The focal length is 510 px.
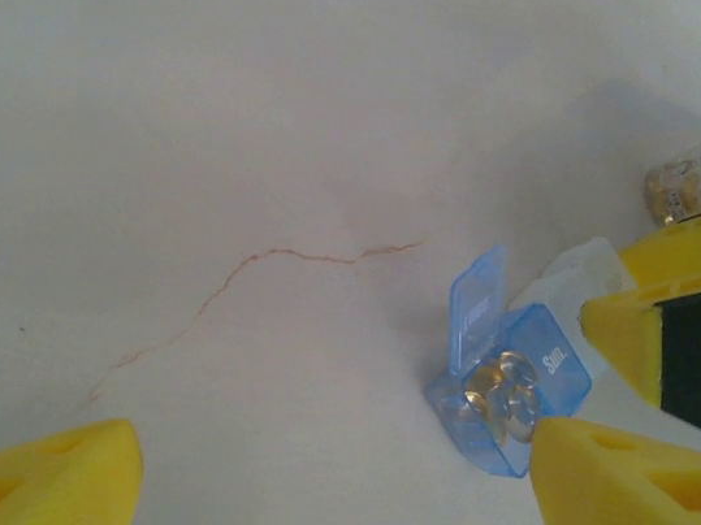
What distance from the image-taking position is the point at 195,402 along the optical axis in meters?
0.145

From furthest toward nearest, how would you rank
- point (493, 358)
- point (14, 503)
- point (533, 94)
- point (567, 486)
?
point (533, 94) > point (493, 358) > point (567, 486) > point (14, 503)

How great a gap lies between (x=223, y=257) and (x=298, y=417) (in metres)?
0.055

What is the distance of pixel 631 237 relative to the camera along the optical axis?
0.282m

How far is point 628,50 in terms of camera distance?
344mm

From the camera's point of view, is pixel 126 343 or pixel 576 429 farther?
pixel 126 343

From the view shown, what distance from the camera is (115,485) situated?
0.076 metres

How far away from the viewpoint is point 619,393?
241 mm

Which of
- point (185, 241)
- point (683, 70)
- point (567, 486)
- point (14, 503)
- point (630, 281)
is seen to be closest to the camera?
point (14, 503)

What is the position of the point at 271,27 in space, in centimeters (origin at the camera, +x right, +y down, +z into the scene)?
(-3.1, -9.2, 19.6)

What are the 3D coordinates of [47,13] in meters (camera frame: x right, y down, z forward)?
(-0.095, -0.078, 0.153)

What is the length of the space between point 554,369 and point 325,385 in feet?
0.281

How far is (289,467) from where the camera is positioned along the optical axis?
0.154 metres

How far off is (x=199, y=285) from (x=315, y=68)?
0.334 ft

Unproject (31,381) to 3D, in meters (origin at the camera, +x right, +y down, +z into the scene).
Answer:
(-0.081, 0.030, 0.126)

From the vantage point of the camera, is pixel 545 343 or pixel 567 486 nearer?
pixel 567 486

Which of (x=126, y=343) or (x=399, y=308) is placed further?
(x=399, y=308)

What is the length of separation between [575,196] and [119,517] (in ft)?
0.831

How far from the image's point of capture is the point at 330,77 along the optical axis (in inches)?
8.05

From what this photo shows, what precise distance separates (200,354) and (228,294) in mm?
20

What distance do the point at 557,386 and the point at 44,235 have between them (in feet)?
0.575

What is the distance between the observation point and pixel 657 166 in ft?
1.012

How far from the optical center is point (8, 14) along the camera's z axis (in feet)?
0.480
